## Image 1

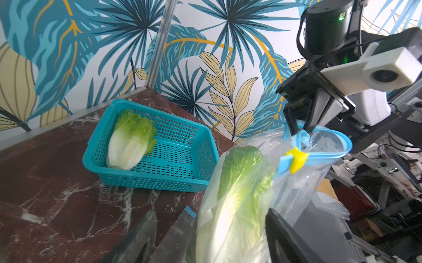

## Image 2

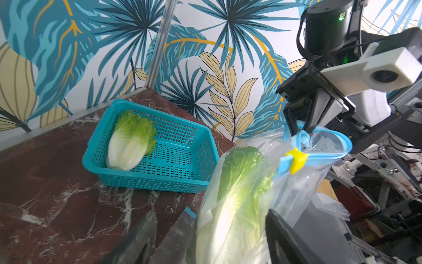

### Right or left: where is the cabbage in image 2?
left

